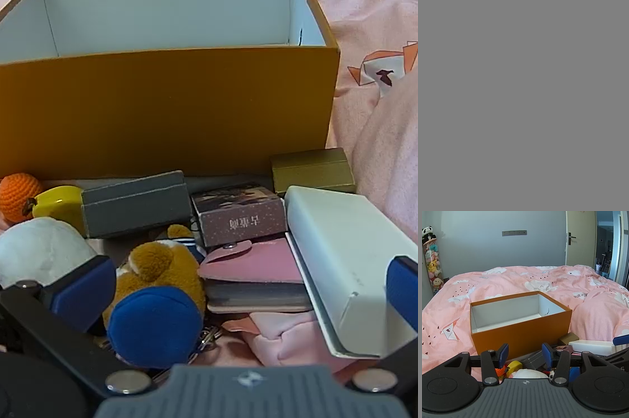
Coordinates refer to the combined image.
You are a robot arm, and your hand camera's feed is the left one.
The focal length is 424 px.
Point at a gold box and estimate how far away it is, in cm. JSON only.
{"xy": [314, 170], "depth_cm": 30.6}
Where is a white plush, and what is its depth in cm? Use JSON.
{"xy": [42, 248], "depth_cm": 21.6}
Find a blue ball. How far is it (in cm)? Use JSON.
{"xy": [153, 324], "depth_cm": 18.6}
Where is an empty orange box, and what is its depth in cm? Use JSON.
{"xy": [148, 108], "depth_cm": 28.7}
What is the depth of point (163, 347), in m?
0.189
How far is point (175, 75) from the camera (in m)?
0.271
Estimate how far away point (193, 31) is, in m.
0.459
